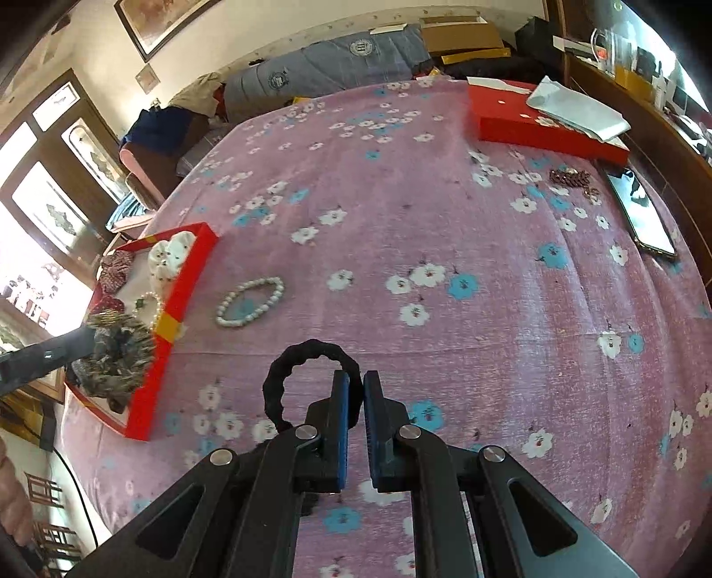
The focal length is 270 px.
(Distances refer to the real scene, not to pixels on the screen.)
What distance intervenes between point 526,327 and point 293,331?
175 mm

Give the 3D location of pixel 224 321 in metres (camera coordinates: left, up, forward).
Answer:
(0.118, -0.013, 0.236)

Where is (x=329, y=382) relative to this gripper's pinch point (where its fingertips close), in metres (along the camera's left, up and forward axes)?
(0.017, -0.016, 0.055)

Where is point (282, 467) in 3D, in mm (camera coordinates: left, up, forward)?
(19, -43, 63)

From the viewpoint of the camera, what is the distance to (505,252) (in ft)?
0.638

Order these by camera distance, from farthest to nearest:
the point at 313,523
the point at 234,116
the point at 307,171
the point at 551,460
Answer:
the point at 234,116, the point at 307,171, the point at 313,523, the point at 551,460

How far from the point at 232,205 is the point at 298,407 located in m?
0.304

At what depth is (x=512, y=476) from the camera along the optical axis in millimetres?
54

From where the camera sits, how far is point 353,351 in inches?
7.54

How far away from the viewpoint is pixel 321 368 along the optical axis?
0.191 metres

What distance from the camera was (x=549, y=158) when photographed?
23.5cm

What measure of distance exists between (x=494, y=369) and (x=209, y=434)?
0.221 metres

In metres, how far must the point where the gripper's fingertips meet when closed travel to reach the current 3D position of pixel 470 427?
0.082

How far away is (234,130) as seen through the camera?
1.863ft

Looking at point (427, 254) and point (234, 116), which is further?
point (234, 116)

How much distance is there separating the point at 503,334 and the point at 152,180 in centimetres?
200.5

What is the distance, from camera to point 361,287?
0.216 m

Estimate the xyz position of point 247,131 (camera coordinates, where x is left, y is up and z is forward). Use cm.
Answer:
(25.2, 42.5, 52.6)

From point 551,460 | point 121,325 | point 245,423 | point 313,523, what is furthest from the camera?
point 121,325

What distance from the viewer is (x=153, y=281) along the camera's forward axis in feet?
0.864

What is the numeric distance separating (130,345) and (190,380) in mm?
85

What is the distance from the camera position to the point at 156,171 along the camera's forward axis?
4.239ft

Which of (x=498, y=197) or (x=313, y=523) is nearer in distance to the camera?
(x=313, y=523)

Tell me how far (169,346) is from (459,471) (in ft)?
0.934

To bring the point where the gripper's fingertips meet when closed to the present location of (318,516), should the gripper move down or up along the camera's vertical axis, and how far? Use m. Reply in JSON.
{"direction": "down", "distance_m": 0.099}

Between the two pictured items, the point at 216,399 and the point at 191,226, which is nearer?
the point at 216,399

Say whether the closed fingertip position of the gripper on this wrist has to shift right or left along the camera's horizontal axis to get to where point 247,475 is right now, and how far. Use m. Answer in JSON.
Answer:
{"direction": "left", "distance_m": 0.031}
